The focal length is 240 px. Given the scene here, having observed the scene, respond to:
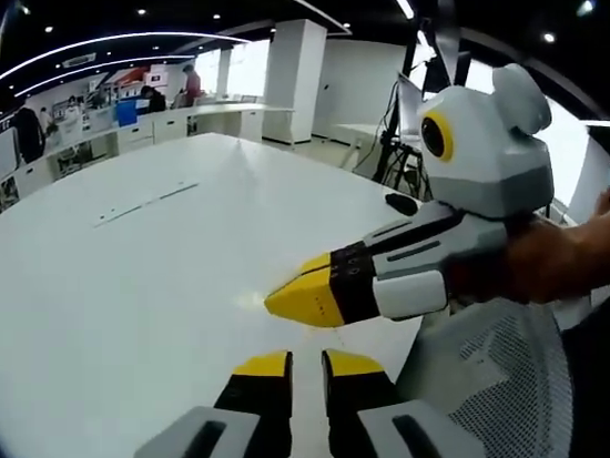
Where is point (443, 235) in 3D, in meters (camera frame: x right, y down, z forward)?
(0.073, 0.003, 0.110)

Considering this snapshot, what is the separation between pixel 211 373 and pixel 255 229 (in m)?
0.275

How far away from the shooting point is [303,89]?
3190mm

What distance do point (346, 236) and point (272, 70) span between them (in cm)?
377.0

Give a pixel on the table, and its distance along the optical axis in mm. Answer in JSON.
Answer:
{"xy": [109, 295], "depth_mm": 243}

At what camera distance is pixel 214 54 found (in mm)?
3830

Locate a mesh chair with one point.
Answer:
(498, 386)

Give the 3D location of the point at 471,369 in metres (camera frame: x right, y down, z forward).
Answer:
(0.179, 0.147, 0.171)

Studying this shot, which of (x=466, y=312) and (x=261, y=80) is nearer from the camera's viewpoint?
(x=466, y=312)

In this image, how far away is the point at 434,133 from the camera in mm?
112

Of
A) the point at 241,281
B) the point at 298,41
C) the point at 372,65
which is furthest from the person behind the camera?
the point at 372,65

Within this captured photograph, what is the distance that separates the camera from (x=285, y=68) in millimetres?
3021

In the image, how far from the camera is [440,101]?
0.313 ft

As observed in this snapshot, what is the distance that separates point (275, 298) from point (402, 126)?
737mm

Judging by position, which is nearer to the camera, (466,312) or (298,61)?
(466,312)

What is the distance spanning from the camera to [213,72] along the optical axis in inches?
157.07

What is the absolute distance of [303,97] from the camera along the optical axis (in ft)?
10.725

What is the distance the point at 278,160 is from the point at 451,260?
0.773 m

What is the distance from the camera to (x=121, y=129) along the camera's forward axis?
1378mm
